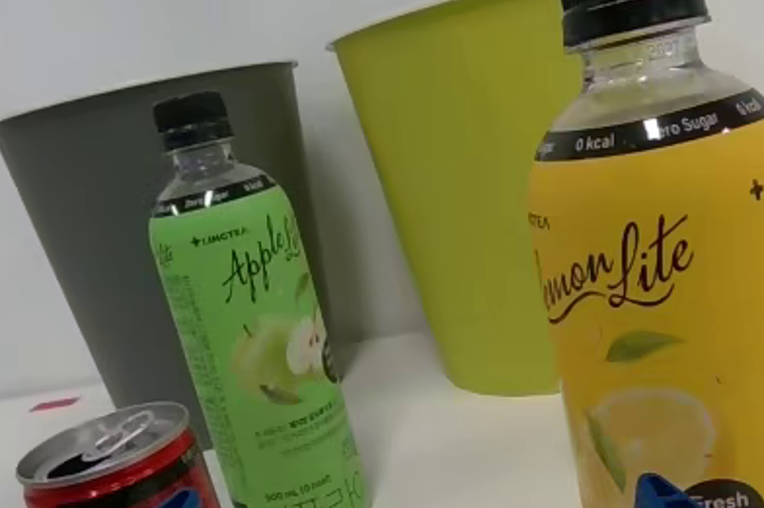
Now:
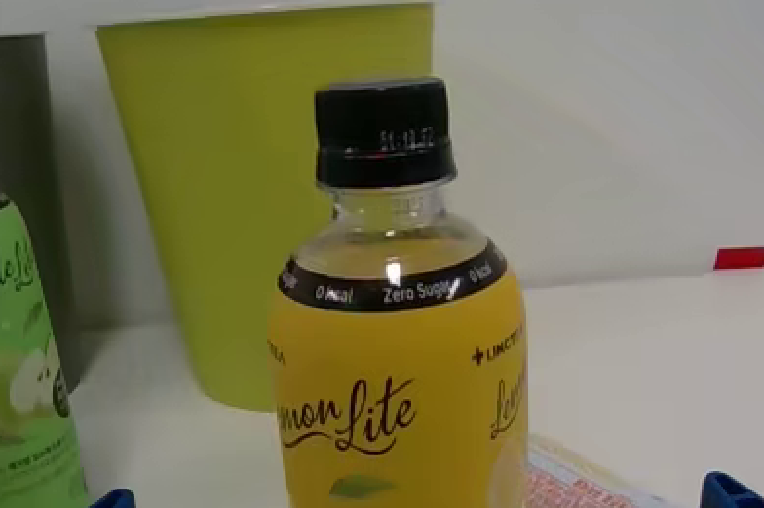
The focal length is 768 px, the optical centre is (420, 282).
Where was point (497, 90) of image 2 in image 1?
[729, 57]
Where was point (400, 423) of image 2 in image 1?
[677, 267]
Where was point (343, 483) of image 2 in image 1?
[621, 345]
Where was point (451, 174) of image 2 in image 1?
[703, 16]
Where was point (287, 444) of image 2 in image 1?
[556, 320]
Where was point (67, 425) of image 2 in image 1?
[336, 390]
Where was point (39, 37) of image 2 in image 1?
[289, 66]
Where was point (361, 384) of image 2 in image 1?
[632, 227]
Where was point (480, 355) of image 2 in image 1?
[759, 188]
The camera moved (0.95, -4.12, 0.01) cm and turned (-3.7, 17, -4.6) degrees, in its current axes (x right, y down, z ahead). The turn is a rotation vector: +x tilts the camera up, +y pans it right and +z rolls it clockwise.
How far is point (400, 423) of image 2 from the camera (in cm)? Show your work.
In image 1: (677, 267)
Lens distortion: small
Without the rotation = (677, 267) rotated by (3.7, -17, 4.6) degrees = (443, 230)
Disparity in y = 230 - 423 = -193 px
Pixels from centre = 230 - 282 = -52 px
Depth = (focal length * move down - pixels from centre * move ahead) / disparity = (768 * (-4.12) - (-52) * 0.01) / (-193) = (-3164.16 - (-0.52)) / (-193) = -3163.64 / (-193) = 16.4 cm
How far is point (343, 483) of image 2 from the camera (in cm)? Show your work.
In image 1: (621, 345)
Lens distortion: small
Without the rotation = (621, 345) rotated by (3.7, -17, 4.6) degrees = (385, 300)
Disparity in y = 300 - 483 = -183 px
Pixels from centre = 300 - 282 = 18 px
Depth = (focal length * move down - pixels from centre * move ahead) / disparity = (768 * (-4.12) - 18 * 0.01) / (-183) = (-3164.16 - 0.18) / (-183) = -3164.34 / (-183) = 17.3 cm
